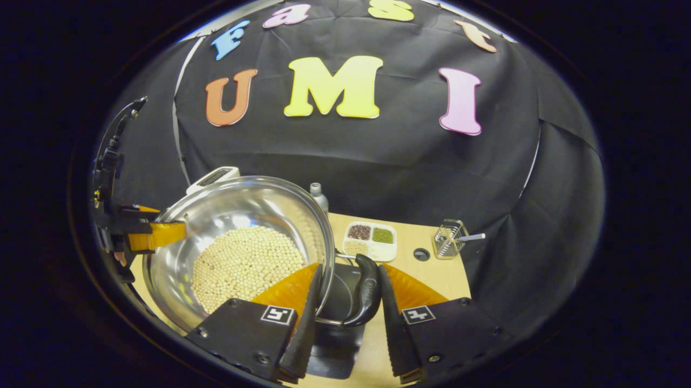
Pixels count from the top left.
### From the camera, how far is the pale wooden desk located at (426, 269)?
approx. 15.9 inches

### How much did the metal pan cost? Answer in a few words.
Can't tell from the photo.

### Please report the distance between the lens and the spot at pixel (244, 137).
approx. 24.5 inches

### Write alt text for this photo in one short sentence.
A robot gripper reaches toward the handle of a metal pan on a table, with colourful letters on a black curtain behind.

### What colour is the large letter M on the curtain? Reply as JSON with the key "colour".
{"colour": "yellow"}

